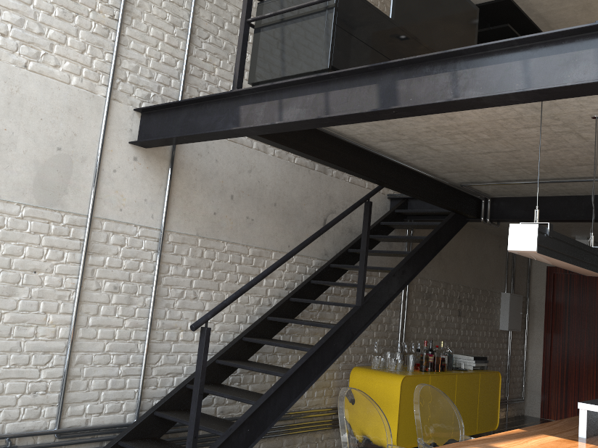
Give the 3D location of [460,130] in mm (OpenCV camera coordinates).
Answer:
(1006, -582, 3979)

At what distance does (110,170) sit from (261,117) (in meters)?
1.21

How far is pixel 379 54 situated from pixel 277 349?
2.75m

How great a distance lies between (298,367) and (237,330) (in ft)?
3.30

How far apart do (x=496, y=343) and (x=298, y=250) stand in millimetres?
5559

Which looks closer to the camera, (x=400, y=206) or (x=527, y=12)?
(x=400, y=206)

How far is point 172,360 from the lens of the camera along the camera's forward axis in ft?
15.1

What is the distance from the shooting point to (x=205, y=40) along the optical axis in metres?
4.82

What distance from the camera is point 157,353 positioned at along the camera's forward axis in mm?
4517

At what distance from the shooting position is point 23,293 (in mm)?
3773

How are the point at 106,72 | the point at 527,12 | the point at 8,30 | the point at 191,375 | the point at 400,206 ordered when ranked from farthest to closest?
the point at 527,12, the point at 400,206, the point at 191,375, the point at 106,72, the point at 8,30

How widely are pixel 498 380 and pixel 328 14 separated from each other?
528 cm

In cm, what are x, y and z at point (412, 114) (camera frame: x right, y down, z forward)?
(54, -52, 301)

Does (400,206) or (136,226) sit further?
(400,206)

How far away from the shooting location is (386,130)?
4152 millimetres

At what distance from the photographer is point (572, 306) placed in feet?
31.0

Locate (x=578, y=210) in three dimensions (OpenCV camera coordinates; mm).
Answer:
(2418, -117, 5545)

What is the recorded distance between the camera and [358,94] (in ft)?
10.4

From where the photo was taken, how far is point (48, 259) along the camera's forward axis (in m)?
3.88

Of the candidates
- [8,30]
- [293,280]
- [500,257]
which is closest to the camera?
[8,30]

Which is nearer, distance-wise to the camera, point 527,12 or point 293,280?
point 293,280

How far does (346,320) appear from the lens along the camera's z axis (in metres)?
4.62

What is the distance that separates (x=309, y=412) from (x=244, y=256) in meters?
1.60
